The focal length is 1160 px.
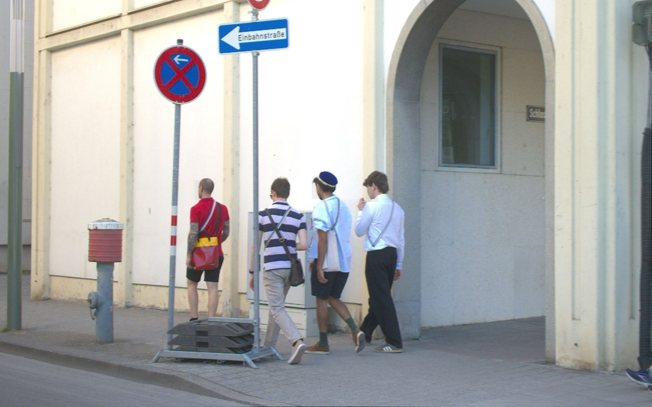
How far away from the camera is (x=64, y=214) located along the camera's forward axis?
19.2 meters

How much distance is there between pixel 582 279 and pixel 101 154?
31.9 feet

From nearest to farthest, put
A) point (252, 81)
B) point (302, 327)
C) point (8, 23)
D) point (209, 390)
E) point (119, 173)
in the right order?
point (209, 390), point (302, 327), point (252, 81), point (119, 173), point (8, 23)

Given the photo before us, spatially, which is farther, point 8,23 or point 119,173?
point 8,23

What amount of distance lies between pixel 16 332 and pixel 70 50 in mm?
6114

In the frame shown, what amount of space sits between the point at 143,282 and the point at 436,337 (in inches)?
227

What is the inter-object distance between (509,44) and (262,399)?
251 inches

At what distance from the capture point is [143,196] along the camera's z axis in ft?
56.1

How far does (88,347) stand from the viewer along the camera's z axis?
42.4 ft

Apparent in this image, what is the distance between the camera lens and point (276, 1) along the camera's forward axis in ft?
45.4

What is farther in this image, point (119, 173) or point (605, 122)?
point (119, 173)

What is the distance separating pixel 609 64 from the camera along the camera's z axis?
10.2m

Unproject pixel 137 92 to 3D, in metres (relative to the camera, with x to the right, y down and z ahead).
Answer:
(-2.74, -1.56, 17.07)

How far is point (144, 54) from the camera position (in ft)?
56.1

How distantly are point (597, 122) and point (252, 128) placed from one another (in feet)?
18.6

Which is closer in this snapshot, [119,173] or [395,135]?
[395,135]

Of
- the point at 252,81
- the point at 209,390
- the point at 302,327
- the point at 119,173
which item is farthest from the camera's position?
the point at 119,173

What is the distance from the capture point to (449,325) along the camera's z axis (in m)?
13.7

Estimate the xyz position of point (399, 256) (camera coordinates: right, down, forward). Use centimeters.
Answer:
(76, 58, 1176)

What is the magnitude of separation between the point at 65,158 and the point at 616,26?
1127 cm

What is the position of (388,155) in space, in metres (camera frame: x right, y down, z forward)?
(0.70, -0.48, 12.66)

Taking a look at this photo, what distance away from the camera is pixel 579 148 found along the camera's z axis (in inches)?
413

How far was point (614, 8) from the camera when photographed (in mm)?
10286
